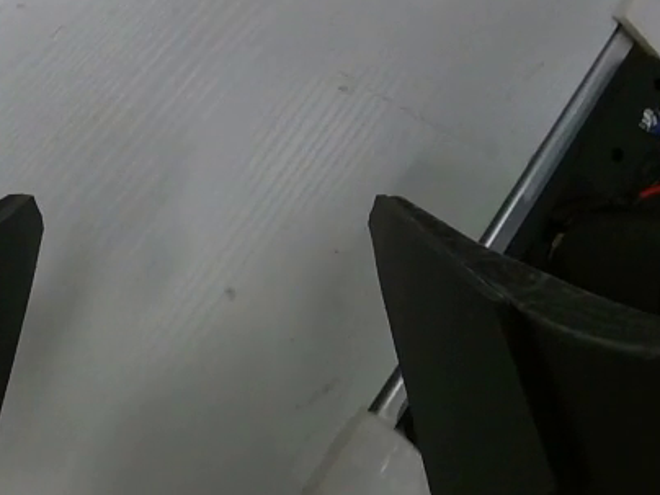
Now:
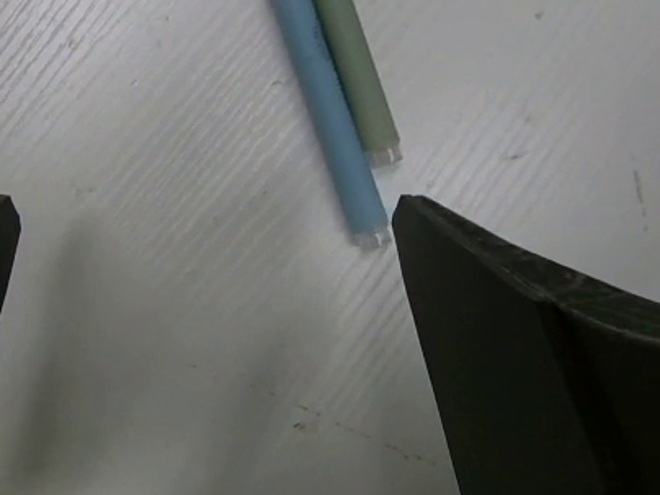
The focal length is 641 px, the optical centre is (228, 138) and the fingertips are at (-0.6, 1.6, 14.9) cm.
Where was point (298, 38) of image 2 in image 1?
out of view
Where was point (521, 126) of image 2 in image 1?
out of view
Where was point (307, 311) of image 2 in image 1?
[347, 0]
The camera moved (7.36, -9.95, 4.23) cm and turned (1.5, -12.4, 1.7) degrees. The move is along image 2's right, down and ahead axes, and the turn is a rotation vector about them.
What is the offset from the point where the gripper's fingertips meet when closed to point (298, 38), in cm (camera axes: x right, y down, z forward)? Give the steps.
Match in image 1: out of view, so can't triangulate
Estimated depth ≈ 18.7 cm
Right of the camera = (x − centre x) × depth / focal length = (298 − 228) × 18.7 / 641 = 2.0 cm
Down from the camera = (y − centre y) × depth / focal length = (38 − 138) × 18.7 / 641 = -2.9 cm
From the fingertips = (right, down, depth) − fingertips = (2.0, -2.9, 18.7) − (-0.6, 1.6, 14.9) = (2.6, -4.5, 3.8) cm
Between the fingers? no
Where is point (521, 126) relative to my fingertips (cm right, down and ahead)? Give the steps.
Match in image 1: out of view, so can't triangulate
Estimated depth ≈ 19.8 cm
Right of the camera = (x − centre x) × depth / focal length = (521 − 228) × 19.8 / 641 = 9.1 cm
Down from the camera = (y − centre y) × depth / focal length = (126 − 138) × 19.8 / 641 = -0.4 cm
From the fingertips = (right, down, depth) − fingertips = (9.1, -0.4, 19.8) − (-0.6, 1.6, 14.9) = (9.7, -2.0, 4.9) cm
Between the fingers? no
